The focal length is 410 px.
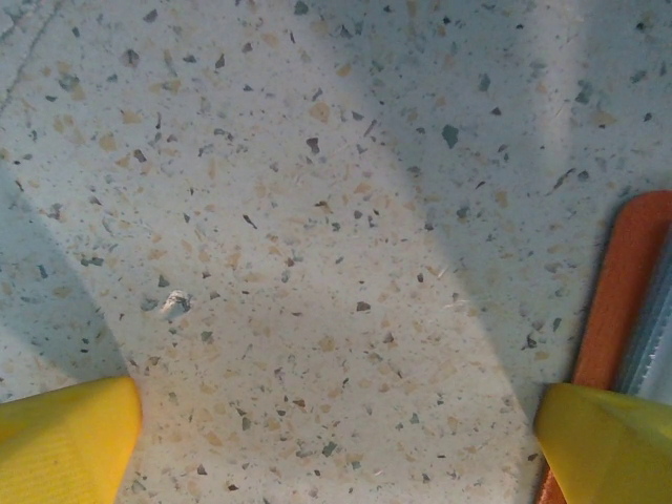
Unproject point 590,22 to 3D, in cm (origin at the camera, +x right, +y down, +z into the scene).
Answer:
(4.9, -4.4, 7.8)

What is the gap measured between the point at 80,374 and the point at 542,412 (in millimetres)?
107

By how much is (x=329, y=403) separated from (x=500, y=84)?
77 millimetres

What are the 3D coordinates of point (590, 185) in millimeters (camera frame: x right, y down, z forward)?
(52, -14, 83)

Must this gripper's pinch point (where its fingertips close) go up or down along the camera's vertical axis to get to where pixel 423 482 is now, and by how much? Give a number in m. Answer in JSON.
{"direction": "down", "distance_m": 0.020}

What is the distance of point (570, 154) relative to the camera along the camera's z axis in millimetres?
82

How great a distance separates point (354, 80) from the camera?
8.2cm

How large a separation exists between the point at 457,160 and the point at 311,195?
0.101 ft

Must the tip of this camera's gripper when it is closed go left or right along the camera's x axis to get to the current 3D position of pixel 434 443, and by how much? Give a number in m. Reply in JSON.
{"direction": "right", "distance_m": 0.021}

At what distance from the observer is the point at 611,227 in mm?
84

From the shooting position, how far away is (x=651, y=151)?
8.2 cm

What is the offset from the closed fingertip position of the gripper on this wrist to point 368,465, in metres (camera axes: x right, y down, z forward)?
(0.006, 0.016, 0.002)

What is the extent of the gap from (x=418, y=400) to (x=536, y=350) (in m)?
0.028

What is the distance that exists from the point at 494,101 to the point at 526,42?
1.3 cm

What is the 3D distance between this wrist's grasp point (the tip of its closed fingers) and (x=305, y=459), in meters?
0.017

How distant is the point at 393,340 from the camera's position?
9.0cm

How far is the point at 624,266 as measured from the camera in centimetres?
8.4

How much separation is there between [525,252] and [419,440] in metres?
0.048

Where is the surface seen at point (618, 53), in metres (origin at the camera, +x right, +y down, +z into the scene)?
(0.055, -0.039, 0.079)

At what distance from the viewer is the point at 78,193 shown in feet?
0.288

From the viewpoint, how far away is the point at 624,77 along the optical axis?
80mm

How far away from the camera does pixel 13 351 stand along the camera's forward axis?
0.094m
